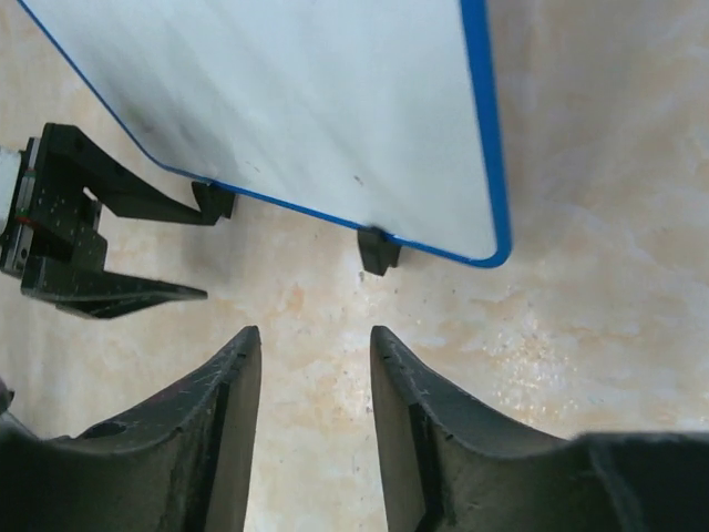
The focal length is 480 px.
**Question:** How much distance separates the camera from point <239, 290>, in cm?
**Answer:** about 36 cm

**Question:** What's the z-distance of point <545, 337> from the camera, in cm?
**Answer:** about 24 cm

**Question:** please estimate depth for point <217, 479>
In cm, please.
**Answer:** about 8 cm

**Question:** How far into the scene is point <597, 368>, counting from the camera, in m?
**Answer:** about 0.22 m

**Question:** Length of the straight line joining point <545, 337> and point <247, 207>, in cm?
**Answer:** about 22 cm

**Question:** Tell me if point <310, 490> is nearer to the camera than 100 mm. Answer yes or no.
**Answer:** no

